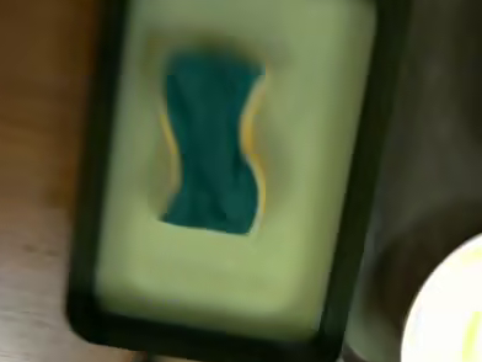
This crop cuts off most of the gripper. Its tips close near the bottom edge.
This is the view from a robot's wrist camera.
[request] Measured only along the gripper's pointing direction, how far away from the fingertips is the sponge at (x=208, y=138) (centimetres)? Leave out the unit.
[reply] 18.2
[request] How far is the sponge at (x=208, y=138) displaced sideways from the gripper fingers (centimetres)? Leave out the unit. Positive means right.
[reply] -1.2
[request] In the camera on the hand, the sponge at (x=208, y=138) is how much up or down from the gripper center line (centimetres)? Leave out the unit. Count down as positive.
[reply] -0.6
